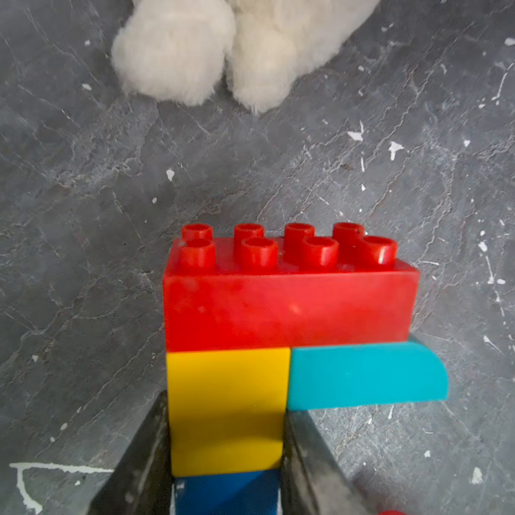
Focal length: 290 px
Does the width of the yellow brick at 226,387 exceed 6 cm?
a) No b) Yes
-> a) No
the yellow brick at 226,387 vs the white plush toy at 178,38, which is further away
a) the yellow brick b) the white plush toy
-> b) the white plush toy
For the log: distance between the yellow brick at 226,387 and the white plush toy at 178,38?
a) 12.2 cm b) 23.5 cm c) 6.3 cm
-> a) 12.2 cm
